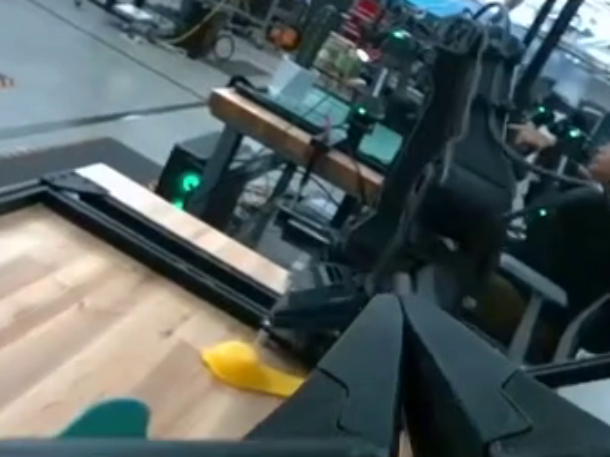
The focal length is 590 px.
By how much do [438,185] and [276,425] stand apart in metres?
0.397

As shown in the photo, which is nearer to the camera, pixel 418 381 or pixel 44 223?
pixel 418 381

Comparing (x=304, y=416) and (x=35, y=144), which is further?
(x=35, y=144)

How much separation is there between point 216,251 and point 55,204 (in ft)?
0.671

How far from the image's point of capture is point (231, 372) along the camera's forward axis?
1.985 ft

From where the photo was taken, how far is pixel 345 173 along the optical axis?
1.688 metres

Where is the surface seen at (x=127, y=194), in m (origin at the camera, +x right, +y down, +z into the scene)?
(-0.240, -0.046, 0.825)

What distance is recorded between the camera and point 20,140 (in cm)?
286.6

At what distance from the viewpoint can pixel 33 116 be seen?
3157mm

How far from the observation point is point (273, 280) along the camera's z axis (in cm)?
79.9

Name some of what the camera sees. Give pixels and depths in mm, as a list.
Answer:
- table [175,292]: 691 mm

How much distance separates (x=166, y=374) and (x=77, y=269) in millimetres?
169

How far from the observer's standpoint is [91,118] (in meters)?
3.503

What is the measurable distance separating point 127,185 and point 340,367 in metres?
0.823

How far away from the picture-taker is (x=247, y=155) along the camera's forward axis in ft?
6.831

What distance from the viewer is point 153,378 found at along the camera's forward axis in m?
0.554

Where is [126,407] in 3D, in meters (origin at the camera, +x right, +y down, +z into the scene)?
(-0.117, 0.118, 0.397)

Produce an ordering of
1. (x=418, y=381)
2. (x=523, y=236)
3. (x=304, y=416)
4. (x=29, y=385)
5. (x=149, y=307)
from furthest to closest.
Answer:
1. (x=523, y=236)
2. (x=149, y=307)
3. (x=29, y=385)
4. (x=418, y=381)
5. (x=304, y=416)
